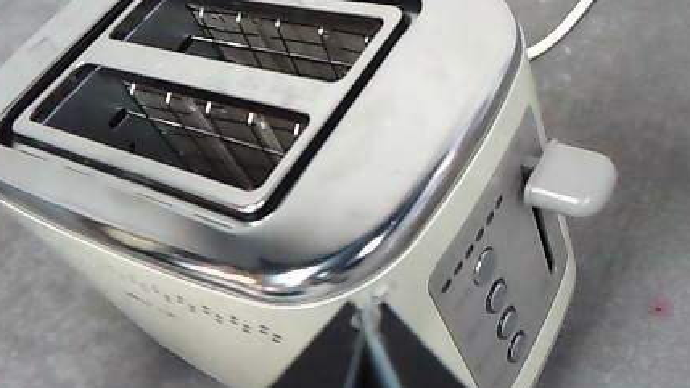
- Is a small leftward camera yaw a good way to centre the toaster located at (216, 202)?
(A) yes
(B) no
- A
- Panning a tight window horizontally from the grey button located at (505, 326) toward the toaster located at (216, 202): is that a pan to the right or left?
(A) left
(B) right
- A
